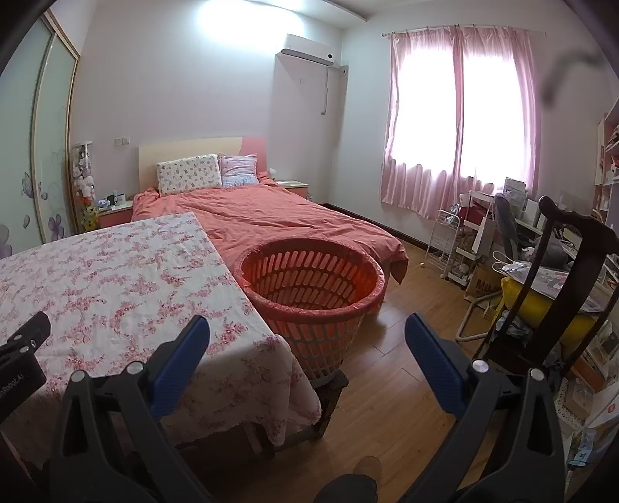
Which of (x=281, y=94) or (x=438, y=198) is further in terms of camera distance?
(x=281, y=94)

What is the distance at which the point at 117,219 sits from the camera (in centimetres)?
172.0

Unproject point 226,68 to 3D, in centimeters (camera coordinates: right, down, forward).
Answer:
(-94.9, -216.3, 204.3)

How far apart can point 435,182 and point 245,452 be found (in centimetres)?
259.0

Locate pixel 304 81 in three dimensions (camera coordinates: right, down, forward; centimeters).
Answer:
(-5.1, -233.7, 264.1)

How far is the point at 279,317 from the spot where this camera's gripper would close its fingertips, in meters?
0.205

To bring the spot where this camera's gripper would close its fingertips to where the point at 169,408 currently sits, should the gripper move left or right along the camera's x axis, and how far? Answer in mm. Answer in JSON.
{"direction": "left", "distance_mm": 53}

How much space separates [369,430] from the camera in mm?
753

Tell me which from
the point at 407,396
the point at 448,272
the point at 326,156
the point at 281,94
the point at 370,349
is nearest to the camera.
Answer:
the point at 407,396

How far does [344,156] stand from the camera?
3204mm

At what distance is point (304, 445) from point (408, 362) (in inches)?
27.30

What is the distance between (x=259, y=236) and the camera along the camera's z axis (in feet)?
3.982

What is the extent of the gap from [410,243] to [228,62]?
3079mm

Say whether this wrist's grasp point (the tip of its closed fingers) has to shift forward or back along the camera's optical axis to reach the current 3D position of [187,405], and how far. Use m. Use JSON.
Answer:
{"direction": "forward", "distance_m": 0.081}

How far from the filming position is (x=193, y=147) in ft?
7.161

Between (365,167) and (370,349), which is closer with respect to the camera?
(370,349)

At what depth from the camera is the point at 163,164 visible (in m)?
1.966

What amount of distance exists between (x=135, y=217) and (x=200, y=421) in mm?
1833

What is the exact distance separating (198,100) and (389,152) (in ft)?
7.526

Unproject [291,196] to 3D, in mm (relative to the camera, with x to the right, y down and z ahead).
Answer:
(-153, -527, 2171)

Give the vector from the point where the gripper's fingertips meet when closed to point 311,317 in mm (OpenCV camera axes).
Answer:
(3, 51, 190)

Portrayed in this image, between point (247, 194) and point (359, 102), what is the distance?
6.824ft

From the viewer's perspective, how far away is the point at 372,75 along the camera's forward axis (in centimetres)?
244.9

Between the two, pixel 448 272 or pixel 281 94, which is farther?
pixel 281 94

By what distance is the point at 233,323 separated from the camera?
10.91 inches

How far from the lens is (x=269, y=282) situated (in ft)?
1.818

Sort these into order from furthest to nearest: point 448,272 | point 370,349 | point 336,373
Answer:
point 448,272
point 370,349
point 336,373
